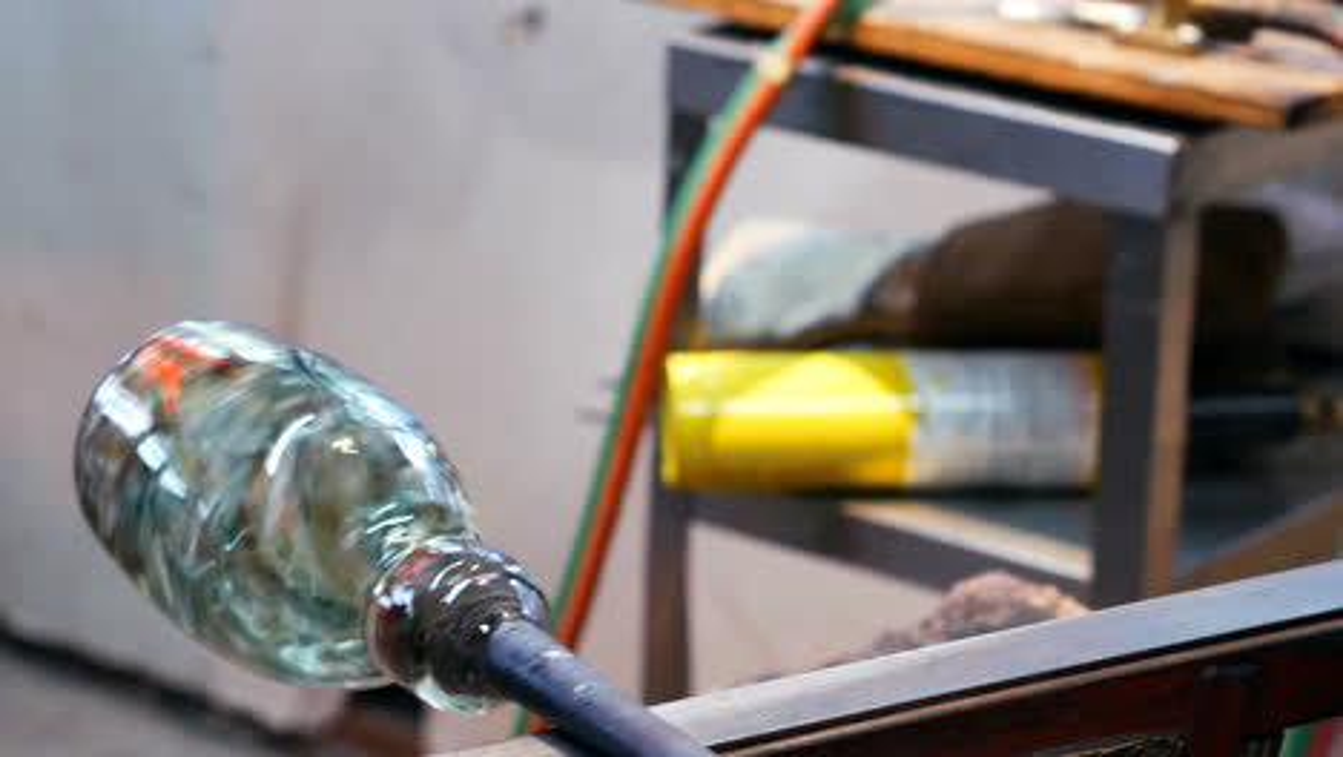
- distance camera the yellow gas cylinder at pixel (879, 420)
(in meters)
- It's roughly 1.9 m from the lens.
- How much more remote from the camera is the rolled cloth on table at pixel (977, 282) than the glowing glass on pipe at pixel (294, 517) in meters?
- 0.8 m.
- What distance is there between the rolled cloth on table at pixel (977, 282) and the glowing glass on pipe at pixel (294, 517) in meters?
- Roughly 0.9 m in a straight line.
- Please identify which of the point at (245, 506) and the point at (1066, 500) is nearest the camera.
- The point at (245, 506).
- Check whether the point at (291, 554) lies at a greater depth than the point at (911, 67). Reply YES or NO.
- NO
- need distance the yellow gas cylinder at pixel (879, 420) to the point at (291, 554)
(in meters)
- roughly 0.8 m
